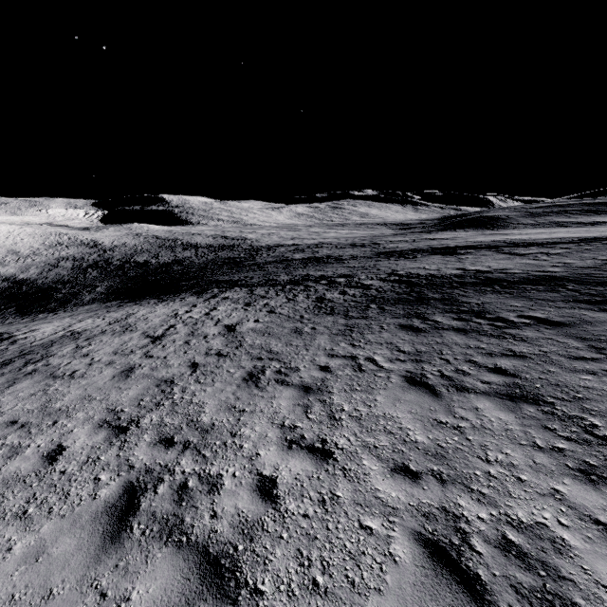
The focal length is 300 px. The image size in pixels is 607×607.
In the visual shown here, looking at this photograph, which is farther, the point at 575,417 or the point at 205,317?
the point at 205,317

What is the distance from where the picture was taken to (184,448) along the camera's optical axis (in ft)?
17.6

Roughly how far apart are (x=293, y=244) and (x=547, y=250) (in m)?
58.7

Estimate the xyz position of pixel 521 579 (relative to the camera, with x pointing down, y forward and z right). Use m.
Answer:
(2.67, 2.94, 2.11)

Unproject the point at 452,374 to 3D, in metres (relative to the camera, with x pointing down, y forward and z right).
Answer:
(1.67, 7.16, 3.53)

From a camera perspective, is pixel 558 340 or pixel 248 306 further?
pixel 248 306

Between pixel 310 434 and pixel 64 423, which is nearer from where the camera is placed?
pixel 310 434

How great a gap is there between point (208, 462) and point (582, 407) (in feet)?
21.7

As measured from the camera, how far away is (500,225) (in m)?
64.6

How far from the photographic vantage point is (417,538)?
3420 mm

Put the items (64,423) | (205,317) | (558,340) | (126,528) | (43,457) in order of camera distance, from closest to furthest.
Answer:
(126,528) → (43,457) → (64,423) → (558,340) → (205,317)

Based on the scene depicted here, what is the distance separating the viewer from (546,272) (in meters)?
15.6

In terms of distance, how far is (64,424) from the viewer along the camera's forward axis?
649 cm

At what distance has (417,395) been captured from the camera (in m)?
6.42

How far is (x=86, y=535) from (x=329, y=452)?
336 cm

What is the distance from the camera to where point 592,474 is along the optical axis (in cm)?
403

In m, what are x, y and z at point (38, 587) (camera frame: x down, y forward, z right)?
(2.99, 3.20, -2.79)

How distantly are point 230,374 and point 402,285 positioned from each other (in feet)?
42.0

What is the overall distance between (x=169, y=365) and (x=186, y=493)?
5894mm

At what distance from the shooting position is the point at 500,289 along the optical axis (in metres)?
13.8

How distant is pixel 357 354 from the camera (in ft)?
29.5

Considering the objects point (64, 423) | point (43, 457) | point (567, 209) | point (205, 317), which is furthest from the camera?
point (567, 209)

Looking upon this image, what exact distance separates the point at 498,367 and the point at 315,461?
5.16 metres
